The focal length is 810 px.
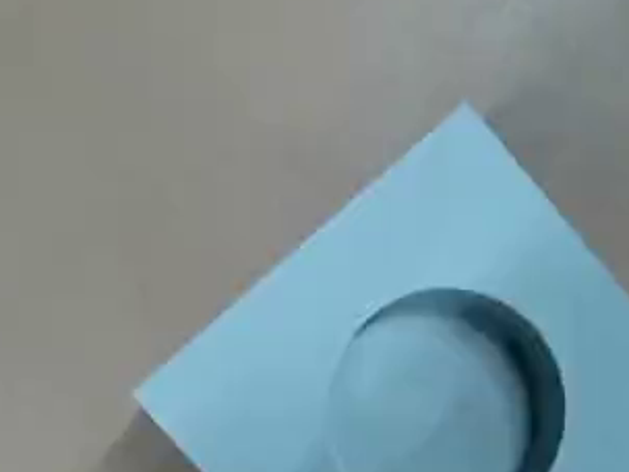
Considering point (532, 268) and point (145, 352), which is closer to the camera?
point (532, 268)

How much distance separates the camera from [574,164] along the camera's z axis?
258mm

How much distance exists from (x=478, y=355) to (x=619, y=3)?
5.89 inches

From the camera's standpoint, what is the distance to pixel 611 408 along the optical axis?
0.163 metres

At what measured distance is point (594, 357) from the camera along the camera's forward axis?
165 mm

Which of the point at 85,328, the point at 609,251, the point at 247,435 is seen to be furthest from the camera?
the point at 609,251

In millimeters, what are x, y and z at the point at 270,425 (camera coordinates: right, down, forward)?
(-9, 37, 155)

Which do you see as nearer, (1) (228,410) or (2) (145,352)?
(1) (228,410)

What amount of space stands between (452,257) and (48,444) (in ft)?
0.443

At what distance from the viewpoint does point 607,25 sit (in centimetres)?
26.6

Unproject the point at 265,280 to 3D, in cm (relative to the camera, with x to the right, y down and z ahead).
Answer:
(-1.0, 0.9, 15.9)

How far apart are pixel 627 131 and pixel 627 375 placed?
12.0cm

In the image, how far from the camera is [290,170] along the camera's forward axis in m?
0.247

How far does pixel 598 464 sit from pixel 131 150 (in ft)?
0.516

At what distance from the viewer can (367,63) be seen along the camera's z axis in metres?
0.255

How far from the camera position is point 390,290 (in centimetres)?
16.2

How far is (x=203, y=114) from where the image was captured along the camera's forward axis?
24.7cm

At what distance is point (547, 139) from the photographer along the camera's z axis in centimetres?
25.8

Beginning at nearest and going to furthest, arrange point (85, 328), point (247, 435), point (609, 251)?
1. point (247, 435)
2. point (85, 328)
3. point (609, 251)

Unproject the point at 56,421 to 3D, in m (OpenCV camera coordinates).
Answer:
(-0.075, 0.054, 0.229)

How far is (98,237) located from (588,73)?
16.1 centimetres

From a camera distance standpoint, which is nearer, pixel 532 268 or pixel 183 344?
pixel 532 268

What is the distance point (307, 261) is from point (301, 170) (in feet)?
0.296
